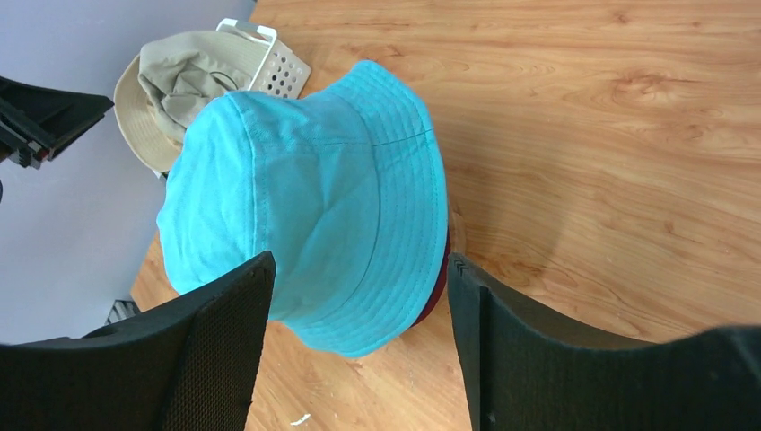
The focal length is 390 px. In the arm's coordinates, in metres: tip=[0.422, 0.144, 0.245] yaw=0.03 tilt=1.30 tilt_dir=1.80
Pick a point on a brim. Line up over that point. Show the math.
Brim: pixel (379, 313)
Where the gripper would land: (528, 319)
Error right in the image ≈ -0.072 m
Error up in the image ≈ -0.003 m
Image right, in the arm's axes = (cos(yaw), sin(yaw)) = (cos(0.03), sin(0.03)) = (1.000, 0.030)
Image up, in the arm's axes = (-sin(yaw), cos(yaw)) = (-0.030, 1.000)
Move = error right * image right + error up * image up = -0.072 * (1.000, 0.030) + (-0.003) * (-0.030, 1.000) = (-0.072, -0.005) m
Goal = tip + move = (0.422, 0.144) + (-0.072, -0.005) = (0.350, 0.139) m
Distance to move = sqrt((-0.072)^2 + (-0.005)^2) = 0.072 m
Lined up to begin with (within 0.02 m)? 0.072 >= 0.02, so no
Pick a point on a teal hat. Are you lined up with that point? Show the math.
Teal hat: pixel (308, 181)
Where the gripper would land: (528, 319)
Error right in the image ≈ -0.063 m
Error up in the image ≈ 0.064 m
Image right, in the arm's axes = (cos(yaw), sin(yaw)) = (cos(0.03), sin(0.03)) = (1.000, 0.030)
Image up, in the arm's axes = (-sin(yaw), cos(yaw)) = (-0.030, 1.000)
Move = error right * image right + error up * image up = -0.063 * (1.000, 0.030) + 0.064 * (-0.030, 1.000) = (-0.065, 0.062) m
Goal = tip + move = (0.422, 0.144) + (-0.065, 0.062) = (0.357, 0.206) m
Distance to move = sqrt((-0.065)^2 + 0.062^2) = 0.090 m
Lined up (within 0.02 m)? 0.090 >= 0.02, so no
